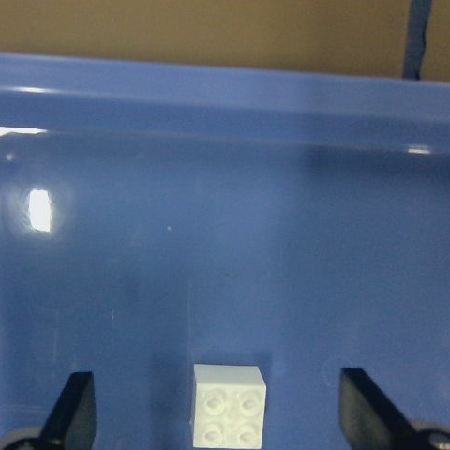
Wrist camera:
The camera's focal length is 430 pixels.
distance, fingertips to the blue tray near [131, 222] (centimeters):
8.0
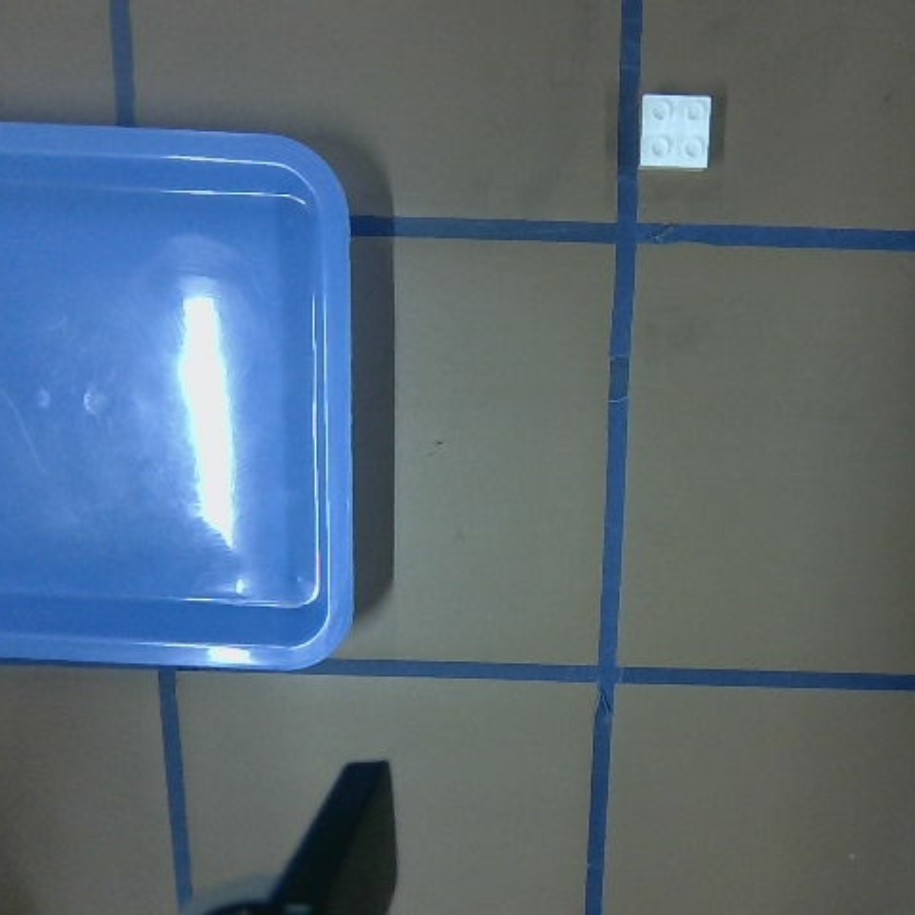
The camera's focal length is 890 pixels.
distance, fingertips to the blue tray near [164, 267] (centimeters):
39.2
